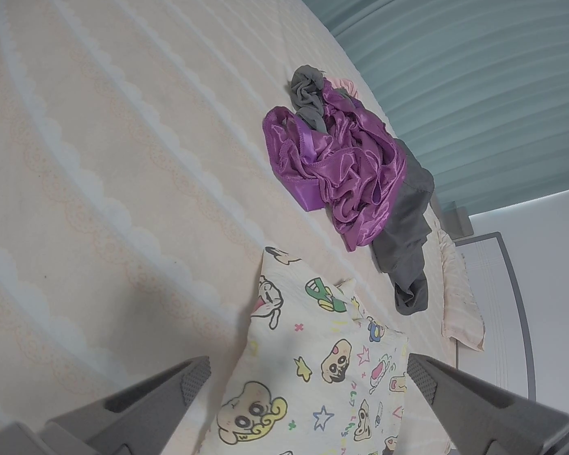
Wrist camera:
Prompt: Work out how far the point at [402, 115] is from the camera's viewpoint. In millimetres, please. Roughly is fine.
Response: Close to 1238 millimetres.

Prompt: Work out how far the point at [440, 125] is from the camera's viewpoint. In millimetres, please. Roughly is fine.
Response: Close to 1152 millimetres.

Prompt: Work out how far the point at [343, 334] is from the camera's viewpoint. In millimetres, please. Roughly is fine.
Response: Close to 179 millimetres.

